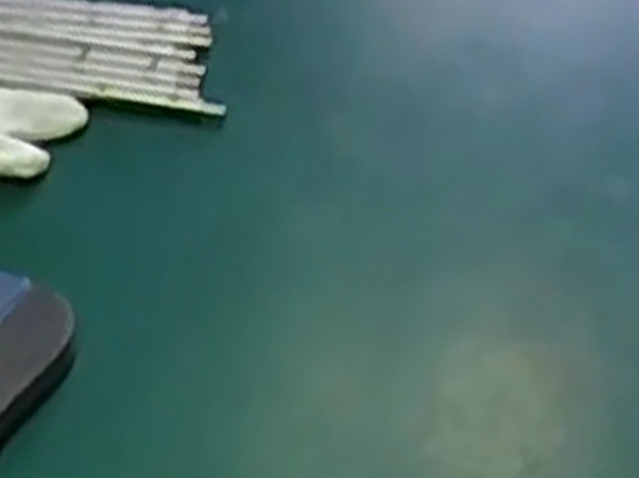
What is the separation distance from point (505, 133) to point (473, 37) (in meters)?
0.045

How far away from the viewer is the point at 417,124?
1.283 ft

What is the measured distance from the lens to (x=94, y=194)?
37.2 cm

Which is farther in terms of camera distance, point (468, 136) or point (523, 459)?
point (468, 136)

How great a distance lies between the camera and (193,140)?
39.1 centimetres

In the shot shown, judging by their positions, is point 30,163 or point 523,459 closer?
point 523,459

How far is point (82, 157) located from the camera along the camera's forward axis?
38.2cm

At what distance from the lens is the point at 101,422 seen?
12.27 inches

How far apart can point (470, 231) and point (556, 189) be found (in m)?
0.031

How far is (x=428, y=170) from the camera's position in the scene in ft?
1.249

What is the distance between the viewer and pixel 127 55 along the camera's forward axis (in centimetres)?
40.6

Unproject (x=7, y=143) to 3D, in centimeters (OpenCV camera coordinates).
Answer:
(-8.6, -2.6, 36.8)

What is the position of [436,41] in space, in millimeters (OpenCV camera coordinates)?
(36, -61, 421)

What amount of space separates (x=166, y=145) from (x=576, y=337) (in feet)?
0.417

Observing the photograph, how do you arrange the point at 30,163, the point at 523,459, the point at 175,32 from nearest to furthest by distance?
the point at 523,459 → the point at 30,163 → the point at 175,32

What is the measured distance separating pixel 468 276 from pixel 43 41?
6.01 inches

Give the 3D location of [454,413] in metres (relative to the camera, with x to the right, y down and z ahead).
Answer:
(0.031, 0.040, 0.323)

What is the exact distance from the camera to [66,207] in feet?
1.209

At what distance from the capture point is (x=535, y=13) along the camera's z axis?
0.448 metres

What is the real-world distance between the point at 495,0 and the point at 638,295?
13.3cm

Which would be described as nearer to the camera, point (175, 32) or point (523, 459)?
point (523, 459)

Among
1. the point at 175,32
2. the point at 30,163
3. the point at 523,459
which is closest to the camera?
the point at 523,459
